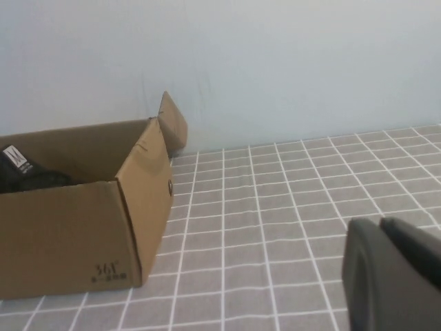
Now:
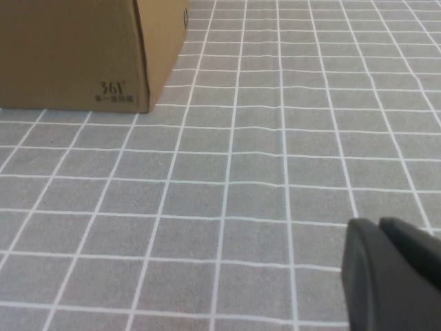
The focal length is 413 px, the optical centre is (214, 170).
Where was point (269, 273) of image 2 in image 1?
out of view
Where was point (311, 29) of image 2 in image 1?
[284, 181]
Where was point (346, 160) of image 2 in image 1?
[334, 313]
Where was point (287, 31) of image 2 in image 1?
[263, 185]
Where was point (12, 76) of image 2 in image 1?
[13, 270]
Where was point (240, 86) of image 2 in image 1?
[225, 246]
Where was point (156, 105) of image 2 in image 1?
[148, 277]
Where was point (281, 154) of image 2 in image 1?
[272, 315]
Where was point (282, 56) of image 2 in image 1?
[261, 210]
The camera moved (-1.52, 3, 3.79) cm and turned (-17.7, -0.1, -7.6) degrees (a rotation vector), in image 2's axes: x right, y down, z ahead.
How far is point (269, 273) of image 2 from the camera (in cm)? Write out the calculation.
In image 1: out of view, so can't triangulate
Depth by eye: about 26.9 cm
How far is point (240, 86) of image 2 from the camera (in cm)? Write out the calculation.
In image 1: (225, 246)
Lens distortion: small
Corrected for the turn = (225, 246) rotated by (17.7, 0.1, 7.6) degrees = (224, 118)
Shift in y = 118 - 86 = 32 px
Pixels from centre = 118 - 170 = -52 px
Depth = (focal length * move down - pixels from centre * move ahead) / shift = (413 * 3 - (-52) * 3.79) / 32 = (1239 - (-197.08)) / 32 = 1436.08 / 32 = 44.9 cm
